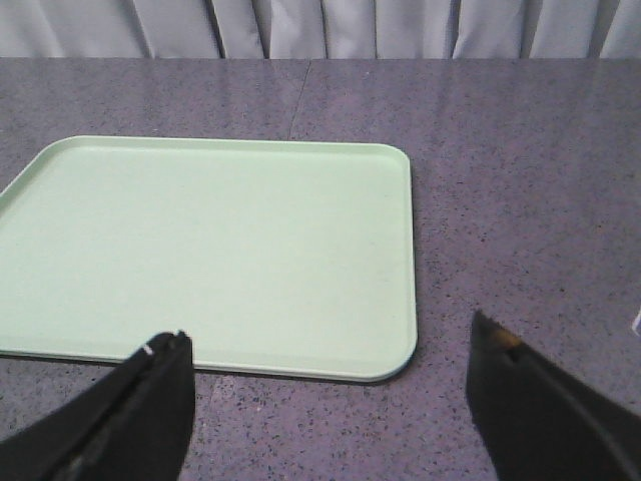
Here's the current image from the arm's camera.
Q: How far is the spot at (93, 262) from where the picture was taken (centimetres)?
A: Roughly 39.7 centimetres.
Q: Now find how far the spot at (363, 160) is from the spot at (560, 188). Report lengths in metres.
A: The distance is about 0.182 metres.
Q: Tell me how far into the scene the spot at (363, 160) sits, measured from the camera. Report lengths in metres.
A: Approximately 0.491 metres.
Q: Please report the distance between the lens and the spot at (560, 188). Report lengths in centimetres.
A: 44.9 centimetres, roughly.
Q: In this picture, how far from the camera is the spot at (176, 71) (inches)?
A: The camera is 26.5 inches from the spot at (176, 71).
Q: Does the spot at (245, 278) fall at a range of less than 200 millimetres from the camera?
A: no
